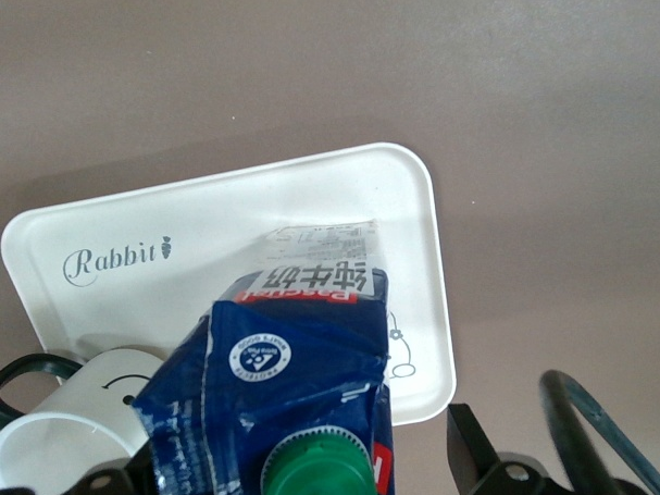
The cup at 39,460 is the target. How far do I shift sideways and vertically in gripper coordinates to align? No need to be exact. It's 19 centimeters left and 9 centimeters down in the gripper's frame.
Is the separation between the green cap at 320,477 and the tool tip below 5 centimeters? no
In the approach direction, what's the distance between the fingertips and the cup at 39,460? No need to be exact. Approx. 10 centimeters.
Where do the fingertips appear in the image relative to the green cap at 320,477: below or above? The fingertips appear above the green cap at 320,477 in the image.
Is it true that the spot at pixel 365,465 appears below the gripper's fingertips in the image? Yes.
